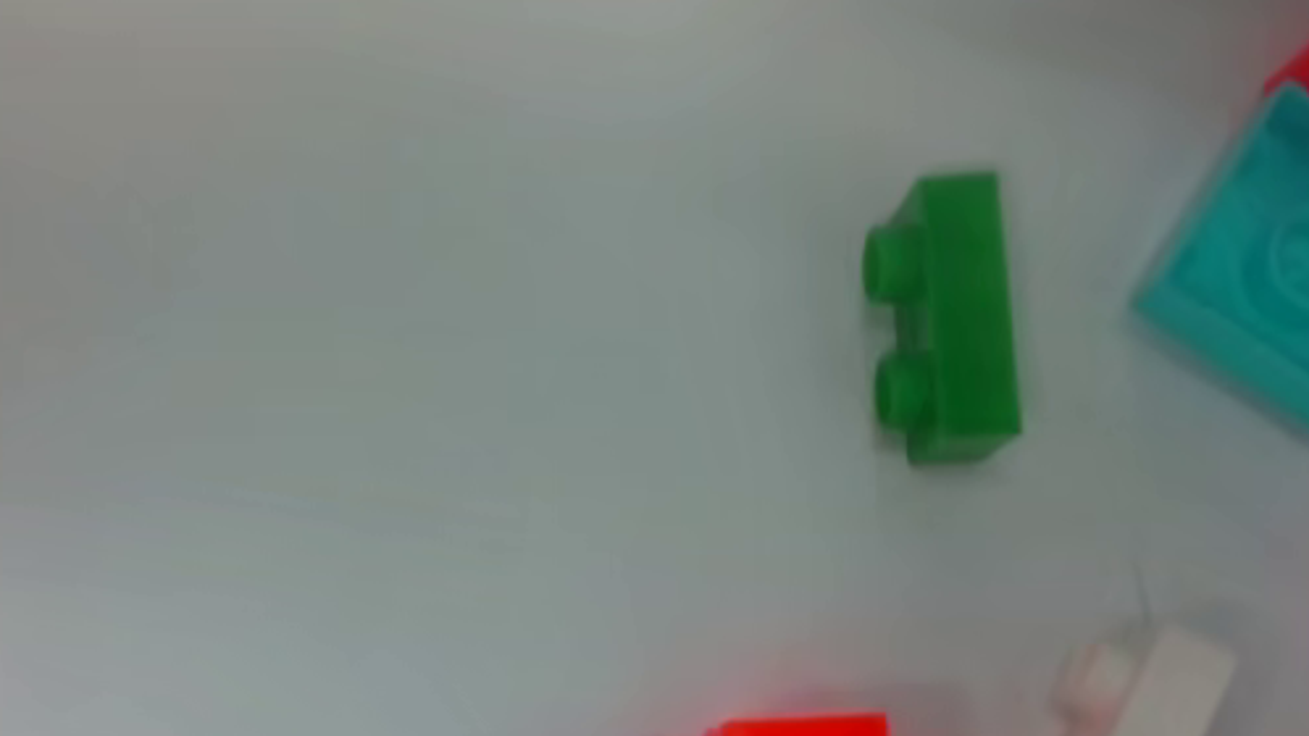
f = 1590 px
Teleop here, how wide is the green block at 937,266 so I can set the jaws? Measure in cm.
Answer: 1.3 cm
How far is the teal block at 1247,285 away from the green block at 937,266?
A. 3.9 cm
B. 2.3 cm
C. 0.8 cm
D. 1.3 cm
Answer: A. 3.9 cm
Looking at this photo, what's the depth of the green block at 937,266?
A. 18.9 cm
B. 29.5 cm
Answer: A. 18.9 cm
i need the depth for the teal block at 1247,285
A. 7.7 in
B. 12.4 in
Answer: A. 7.7 in
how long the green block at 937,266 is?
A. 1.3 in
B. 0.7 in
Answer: A. 1.3 in
